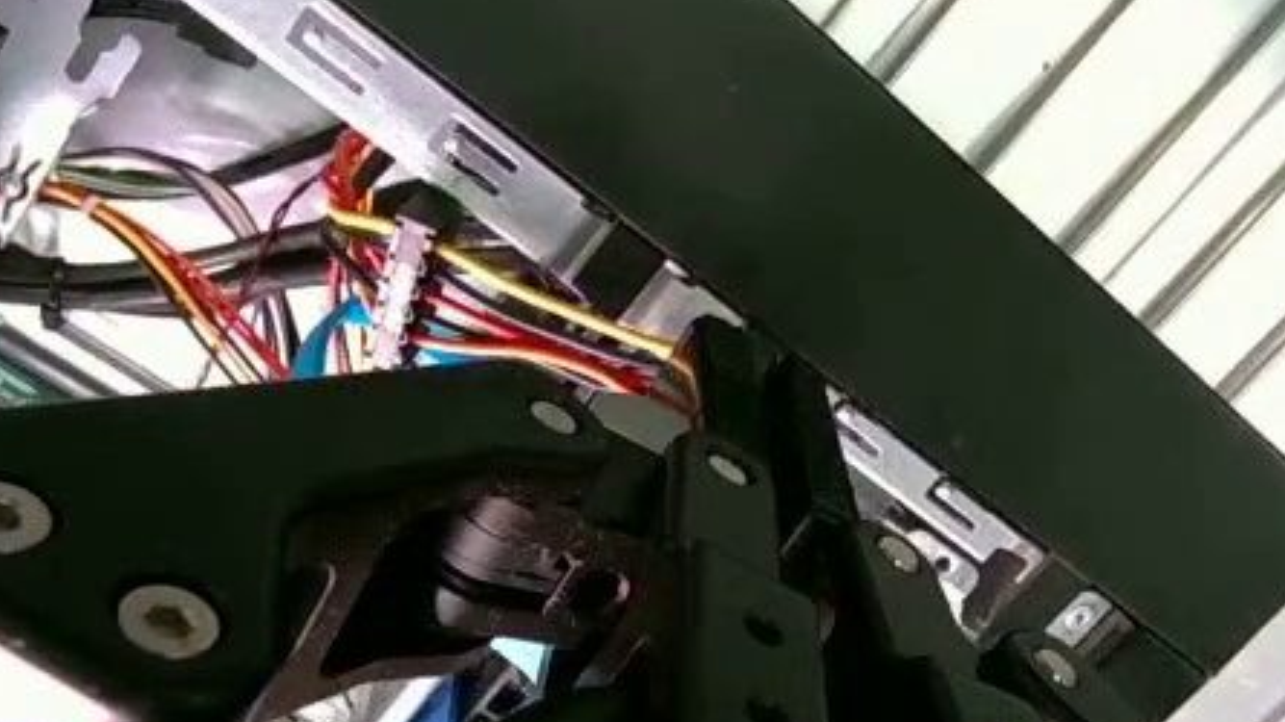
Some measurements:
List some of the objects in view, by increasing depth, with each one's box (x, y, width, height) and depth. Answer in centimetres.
- silver metal bracket: [835, 399, 207, 176], 17.9 cm
- red and yellow wire: [43, 185, 243, 199], 25.4 cm
- black cable: [214, 124, 130, 61], 30.7 cm

